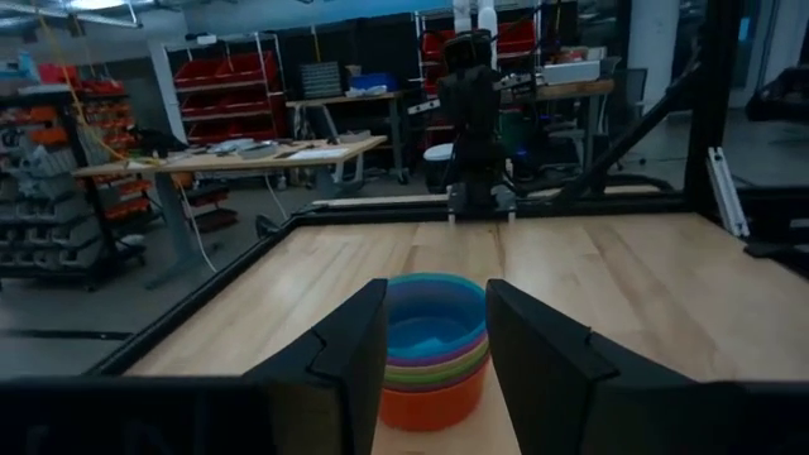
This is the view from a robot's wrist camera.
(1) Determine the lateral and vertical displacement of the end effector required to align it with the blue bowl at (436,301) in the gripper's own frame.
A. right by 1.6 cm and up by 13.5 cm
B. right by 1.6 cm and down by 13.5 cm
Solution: B
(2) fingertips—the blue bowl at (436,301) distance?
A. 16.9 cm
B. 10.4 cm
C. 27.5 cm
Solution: C
